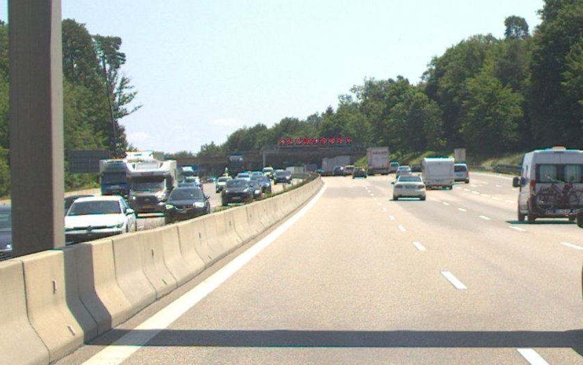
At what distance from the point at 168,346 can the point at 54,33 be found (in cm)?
508

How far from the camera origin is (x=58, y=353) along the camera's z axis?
60.7 feet

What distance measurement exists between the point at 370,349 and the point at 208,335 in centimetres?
228

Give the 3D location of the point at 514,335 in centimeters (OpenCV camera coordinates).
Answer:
(212, 144, 2241)

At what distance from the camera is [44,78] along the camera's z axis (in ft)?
81.7

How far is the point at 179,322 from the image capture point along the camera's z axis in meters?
24.3

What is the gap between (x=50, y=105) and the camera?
24.9 metres

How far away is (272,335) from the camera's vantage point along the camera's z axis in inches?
876

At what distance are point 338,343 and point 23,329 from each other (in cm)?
432

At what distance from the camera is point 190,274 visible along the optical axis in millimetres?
31746

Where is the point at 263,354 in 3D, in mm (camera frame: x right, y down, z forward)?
(-238, 1442, 19927)

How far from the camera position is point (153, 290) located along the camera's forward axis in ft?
88.0

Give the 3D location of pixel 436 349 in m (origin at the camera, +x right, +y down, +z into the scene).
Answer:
(1.25, 1.43, 20.36)

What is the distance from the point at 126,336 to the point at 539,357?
420cm

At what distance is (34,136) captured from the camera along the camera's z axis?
24.9 meters

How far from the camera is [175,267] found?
3085cm

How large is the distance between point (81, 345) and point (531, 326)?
6023 mm
